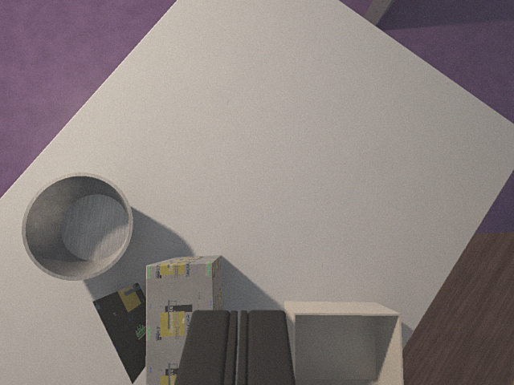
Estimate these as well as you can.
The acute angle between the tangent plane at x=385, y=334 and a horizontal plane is 90°.
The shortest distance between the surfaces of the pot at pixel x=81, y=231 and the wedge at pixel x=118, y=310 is 2.8 centimeters.
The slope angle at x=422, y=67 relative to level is 0°.
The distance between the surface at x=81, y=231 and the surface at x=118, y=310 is 15.3 centimeters.
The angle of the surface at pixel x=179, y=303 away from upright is 90°.
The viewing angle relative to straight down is 9°.
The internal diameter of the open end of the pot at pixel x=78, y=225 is 12.2 centimeters.
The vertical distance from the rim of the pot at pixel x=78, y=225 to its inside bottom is 4.9 centimeters.
